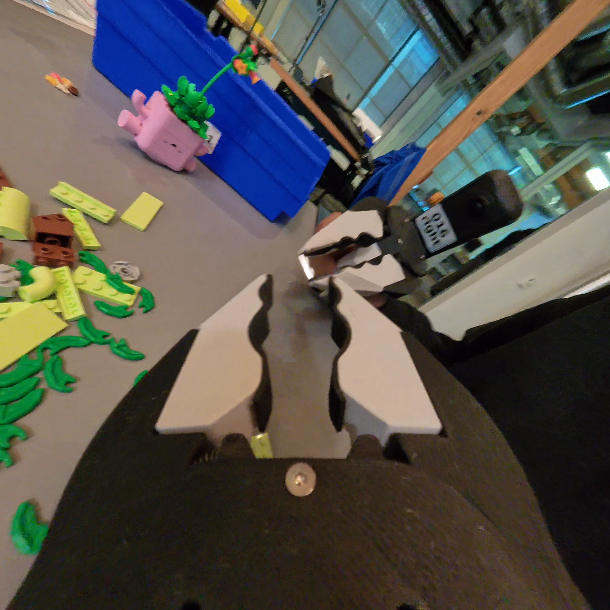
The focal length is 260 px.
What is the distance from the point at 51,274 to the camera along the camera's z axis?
0.133m

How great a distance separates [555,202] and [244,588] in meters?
5.623

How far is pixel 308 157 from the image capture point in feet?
0.999

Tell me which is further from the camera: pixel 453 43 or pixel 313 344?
pixel 453 43

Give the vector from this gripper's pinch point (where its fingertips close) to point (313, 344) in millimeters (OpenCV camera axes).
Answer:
(9, 56, 114)

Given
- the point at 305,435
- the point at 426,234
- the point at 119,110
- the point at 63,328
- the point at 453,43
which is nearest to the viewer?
the point at 63,328

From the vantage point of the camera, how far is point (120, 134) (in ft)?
0.843

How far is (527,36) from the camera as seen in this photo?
268.7 centimetres

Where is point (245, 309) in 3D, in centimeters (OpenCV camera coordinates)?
(-2.4, 0.2, 10.5)

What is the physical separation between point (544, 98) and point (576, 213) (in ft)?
5.621

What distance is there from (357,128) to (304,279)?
1.439 m

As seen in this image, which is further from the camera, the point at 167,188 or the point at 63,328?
the point at 167,188

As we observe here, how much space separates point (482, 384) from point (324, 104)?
157.1cm

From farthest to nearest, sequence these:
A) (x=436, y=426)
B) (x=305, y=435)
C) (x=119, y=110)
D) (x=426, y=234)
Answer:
1. (x=119, y=110)
2. (x=426, y=234)
3. (x=305, y=435)
4. (x=436, y=426)

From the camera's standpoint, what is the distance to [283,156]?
310mm

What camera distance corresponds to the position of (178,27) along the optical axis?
25.7cm

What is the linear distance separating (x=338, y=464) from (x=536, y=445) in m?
0.227

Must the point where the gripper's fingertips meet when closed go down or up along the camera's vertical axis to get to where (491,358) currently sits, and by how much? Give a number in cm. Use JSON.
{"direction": "down", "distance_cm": 7.1}

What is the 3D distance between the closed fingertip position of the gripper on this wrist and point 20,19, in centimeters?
40.9

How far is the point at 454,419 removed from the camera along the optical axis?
0.214 feet

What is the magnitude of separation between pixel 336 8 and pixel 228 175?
23.634ft

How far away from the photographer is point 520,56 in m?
1.928

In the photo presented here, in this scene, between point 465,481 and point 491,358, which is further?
point 491,358

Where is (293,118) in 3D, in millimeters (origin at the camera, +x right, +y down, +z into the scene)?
(-21, -330, 452)

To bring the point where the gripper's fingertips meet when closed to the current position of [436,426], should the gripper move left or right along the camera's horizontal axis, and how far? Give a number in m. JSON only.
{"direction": "right", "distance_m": 0.033}

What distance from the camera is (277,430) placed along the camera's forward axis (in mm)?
179

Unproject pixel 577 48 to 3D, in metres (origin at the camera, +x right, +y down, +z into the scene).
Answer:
(2.658, -2.503, 2.500)
